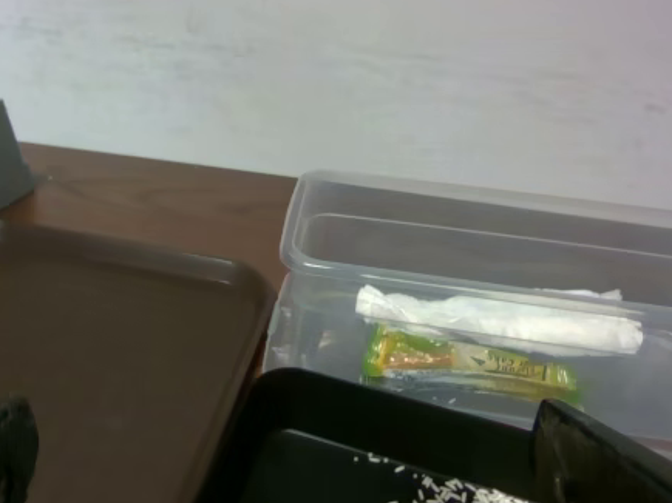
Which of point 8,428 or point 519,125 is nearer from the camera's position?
point 8,428

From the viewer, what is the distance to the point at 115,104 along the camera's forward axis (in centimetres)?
58.5

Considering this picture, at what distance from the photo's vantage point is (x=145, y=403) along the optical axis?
28.8 cm

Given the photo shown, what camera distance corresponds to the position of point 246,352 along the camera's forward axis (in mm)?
335

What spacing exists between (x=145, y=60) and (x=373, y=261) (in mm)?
376

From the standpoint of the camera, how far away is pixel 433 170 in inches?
23.52

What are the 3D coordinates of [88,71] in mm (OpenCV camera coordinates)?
(-295, -215, 568)

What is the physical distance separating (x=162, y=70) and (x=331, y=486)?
1.607 feet

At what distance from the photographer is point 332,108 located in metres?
0.57

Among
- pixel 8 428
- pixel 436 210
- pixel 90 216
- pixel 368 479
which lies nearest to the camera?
pixel 8 428

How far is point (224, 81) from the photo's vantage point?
0.56 metres

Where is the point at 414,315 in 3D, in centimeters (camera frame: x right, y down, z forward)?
(5.5, 4.6, 36.4)

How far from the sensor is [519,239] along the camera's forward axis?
377mm

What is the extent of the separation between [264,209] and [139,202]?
0.13m

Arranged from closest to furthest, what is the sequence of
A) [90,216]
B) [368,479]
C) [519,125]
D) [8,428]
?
[8,428], [368,479], [90,216], [519,125]

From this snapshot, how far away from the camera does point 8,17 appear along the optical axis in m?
0.54

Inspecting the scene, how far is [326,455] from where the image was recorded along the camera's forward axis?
0.28m

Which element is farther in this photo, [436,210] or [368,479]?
[436,210]

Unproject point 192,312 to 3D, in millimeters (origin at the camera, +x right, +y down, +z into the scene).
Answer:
(-108, 46, 366)

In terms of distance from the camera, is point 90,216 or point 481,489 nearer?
point 481,489

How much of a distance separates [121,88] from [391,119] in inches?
12.62

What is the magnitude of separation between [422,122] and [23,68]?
48.1 centimetres

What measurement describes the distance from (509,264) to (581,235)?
51mm
